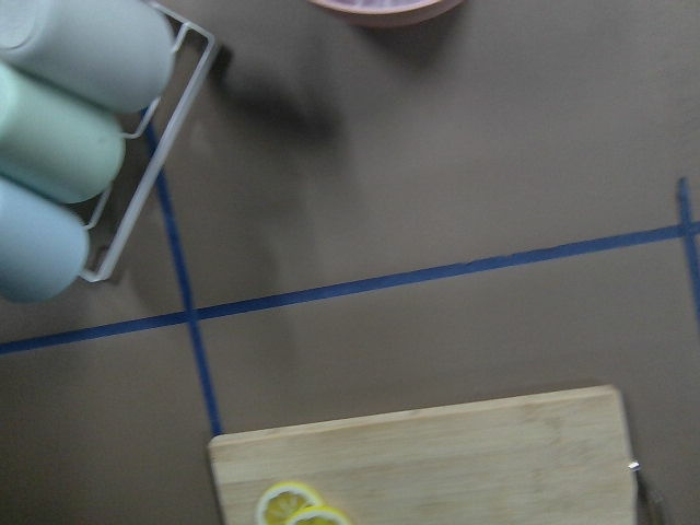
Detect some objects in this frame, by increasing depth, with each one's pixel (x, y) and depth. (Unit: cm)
- pastel cup: [58, 144]; 30.6 cm
- pastel cup: [44, 246]; 32.2 cm
- wooden cutting board: [557, 457]; 39.1 cm
- lemon slice: [282, 500]; 41.7 cm
- white wire rack: [104, 268]; 43.9 cm

